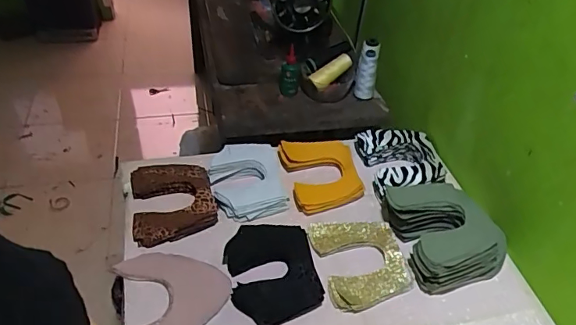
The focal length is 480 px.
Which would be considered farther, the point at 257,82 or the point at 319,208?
the point at 257,82

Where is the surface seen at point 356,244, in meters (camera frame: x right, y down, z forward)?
(0.112, 0.133, 0.785)

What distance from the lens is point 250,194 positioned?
0.830 meters

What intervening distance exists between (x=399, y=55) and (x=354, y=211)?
426mm

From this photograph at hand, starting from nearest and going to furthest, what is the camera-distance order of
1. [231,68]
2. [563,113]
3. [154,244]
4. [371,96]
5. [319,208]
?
[563,113] → [154,244] → [319,208] → [371,96] → [231,68]

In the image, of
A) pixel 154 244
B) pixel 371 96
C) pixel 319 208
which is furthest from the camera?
pixel 371 96

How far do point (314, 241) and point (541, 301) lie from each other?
34.9cm

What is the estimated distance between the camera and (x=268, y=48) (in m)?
1.236

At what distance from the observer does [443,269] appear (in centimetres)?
68.5

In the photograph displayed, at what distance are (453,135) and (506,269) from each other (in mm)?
299

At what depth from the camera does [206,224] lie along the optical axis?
0.799m

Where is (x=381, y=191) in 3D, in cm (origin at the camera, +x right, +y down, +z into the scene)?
(16.8, 5.3, 86.2)

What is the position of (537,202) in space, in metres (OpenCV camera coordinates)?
(0.372, 0.060, 0.716)

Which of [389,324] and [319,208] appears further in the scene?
[319,208]

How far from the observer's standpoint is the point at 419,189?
81.2 cm

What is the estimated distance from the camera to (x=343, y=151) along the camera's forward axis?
0.942 meters

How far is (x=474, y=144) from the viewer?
0.891m

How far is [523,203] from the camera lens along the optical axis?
75.4 centimetres

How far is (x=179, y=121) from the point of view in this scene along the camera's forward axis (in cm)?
240.9

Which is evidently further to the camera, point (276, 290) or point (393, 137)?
point (393, 137)

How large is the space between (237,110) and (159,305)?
0.545 meters

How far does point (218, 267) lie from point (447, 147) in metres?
0.528

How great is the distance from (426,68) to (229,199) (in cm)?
52.6
